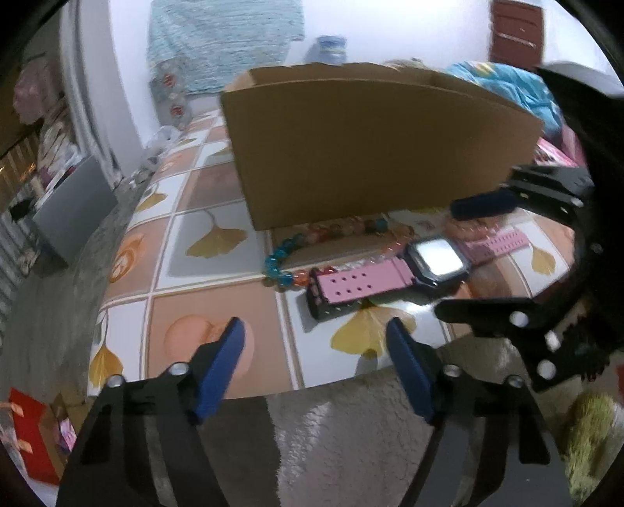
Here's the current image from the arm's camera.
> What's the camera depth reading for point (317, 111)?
It's 15.6 centimetres away.
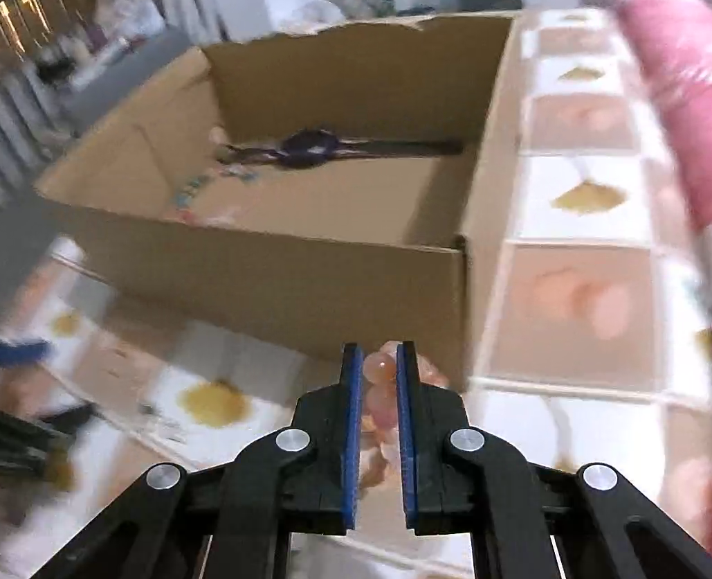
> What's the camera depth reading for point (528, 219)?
It's 24.7 centimetres away.
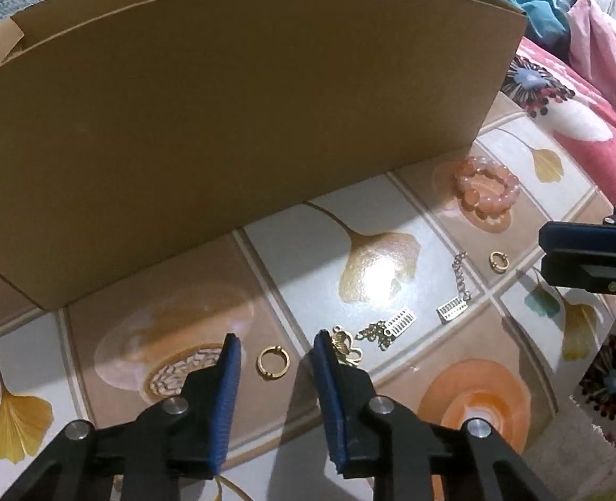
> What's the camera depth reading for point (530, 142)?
It's 22.7 centimetres away.
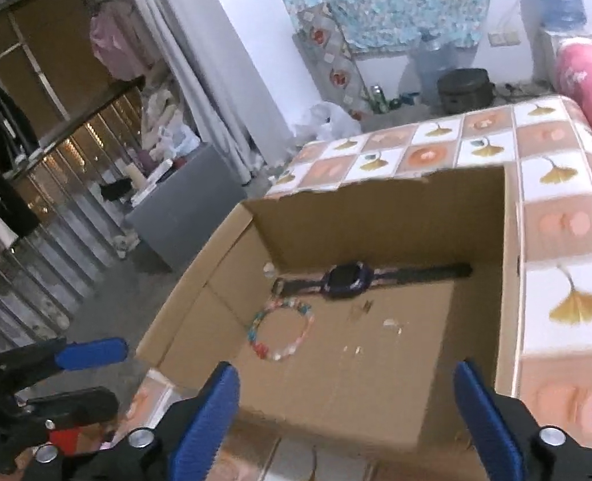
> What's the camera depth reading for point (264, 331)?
It's 39.6 centimetres away.
